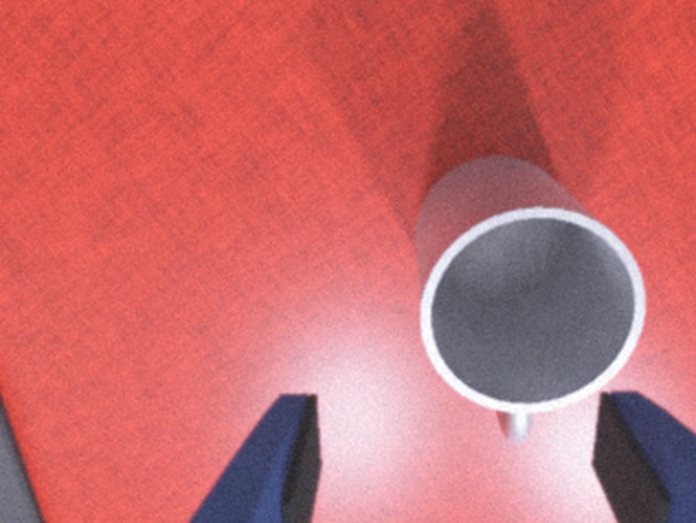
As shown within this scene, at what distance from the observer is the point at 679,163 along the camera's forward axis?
0.286 metres

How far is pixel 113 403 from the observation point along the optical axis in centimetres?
35.5

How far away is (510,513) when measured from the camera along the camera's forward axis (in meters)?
0.358

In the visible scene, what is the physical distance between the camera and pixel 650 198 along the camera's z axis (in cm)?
29.3

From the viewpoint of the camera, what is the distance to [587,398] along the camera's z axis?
32.9 centimetres

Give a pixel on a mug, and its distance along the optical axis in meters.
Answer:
[521, 291], 0.309 meters

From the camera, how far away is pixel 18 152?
1.027 ft

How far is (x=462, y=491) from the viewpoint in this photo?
0.355m

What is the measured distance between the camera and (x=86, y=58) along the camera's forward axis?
0.296 m
